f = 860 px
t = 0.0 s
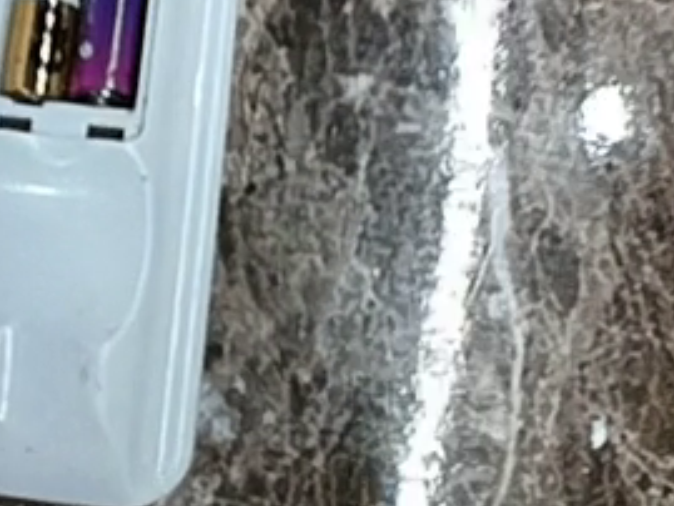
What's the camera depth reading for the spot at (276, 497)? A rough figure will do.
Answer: 143 millimeters.
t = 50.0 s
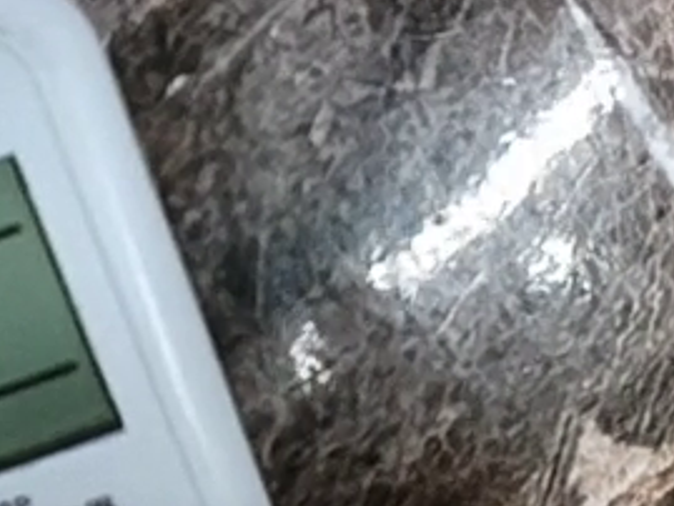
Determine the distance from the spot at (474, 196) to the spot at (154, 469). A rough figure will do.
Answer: 48 millimeters.
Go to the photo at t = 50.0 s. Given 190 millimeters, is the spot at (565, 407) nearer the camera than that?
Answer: Yes.
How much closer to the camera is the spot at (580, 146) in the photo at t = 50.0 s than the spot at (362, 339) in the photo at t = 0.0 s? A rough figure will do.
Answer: 46 millimeters.
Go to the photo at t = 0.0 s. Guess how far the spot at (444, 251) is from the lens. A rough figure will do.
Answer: 151 millimeters.
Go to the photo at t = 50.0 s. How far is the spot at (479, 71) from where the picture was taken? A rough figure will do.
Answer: 95 millimeters.
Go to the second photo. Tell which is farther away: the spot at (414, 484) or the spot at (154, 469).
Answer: The spot at (414, 484).
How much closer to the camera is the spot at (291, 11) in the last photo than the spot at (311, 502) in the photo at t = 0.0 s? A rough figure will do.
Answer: 57 millimeters.
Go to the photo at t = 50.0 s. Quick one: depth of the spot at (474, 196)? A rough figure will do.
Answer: 98 millimeters.
